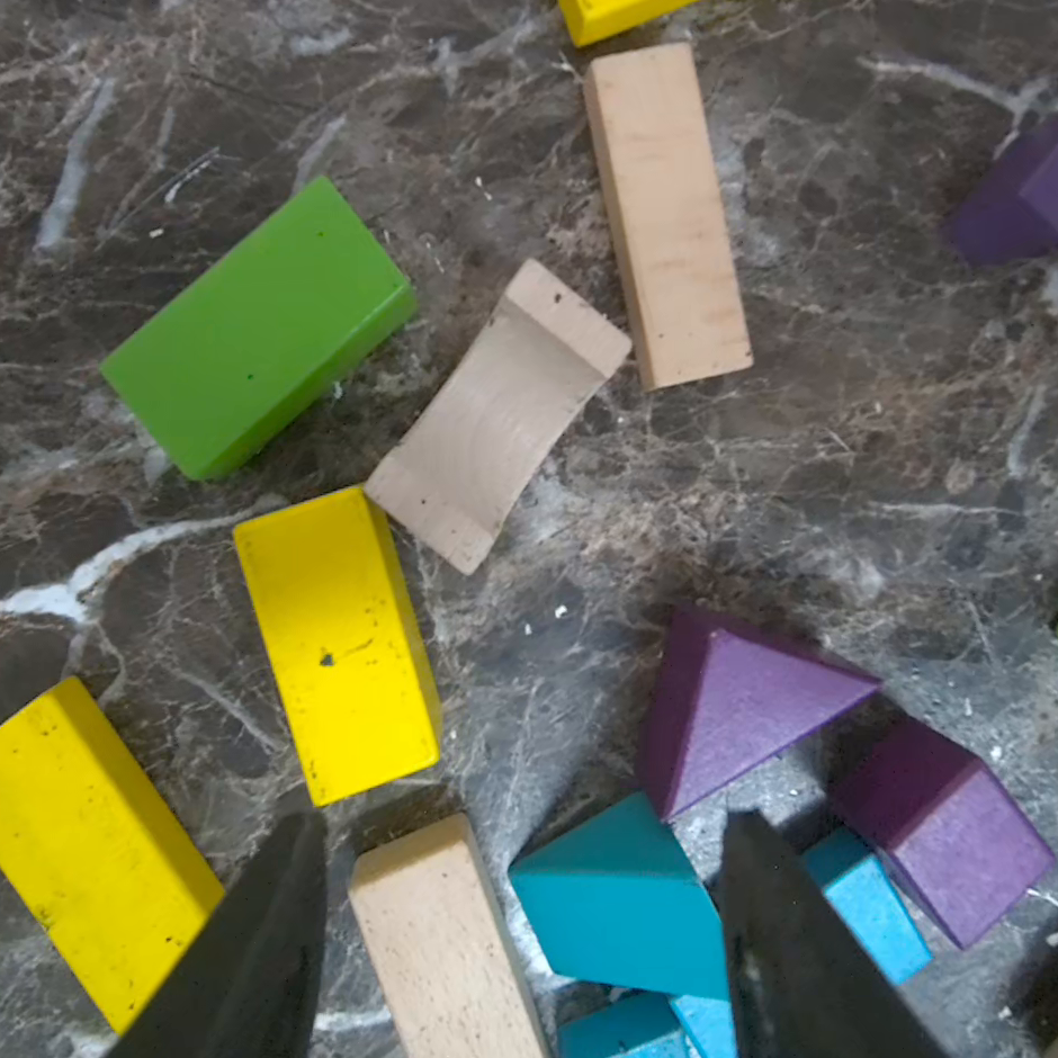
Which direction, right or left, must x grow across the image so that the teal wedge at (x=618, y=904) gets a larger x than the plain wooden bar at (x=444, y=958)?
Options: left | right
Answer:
right
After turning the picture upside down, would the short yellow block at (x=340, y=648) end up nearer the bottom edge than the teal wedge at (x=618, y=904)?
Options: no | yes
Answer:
yes
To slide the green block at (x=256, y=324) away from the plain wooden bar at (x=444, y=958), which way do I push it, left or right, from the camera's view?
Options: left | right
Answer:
left
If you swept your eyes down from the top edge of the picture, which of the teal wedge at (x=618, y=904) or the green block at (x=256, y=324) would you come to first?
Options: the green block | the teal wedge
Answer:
the green block
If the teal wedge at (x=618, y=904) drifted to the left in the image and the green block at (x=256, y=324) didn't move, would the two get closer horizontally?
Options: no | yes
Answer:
yes
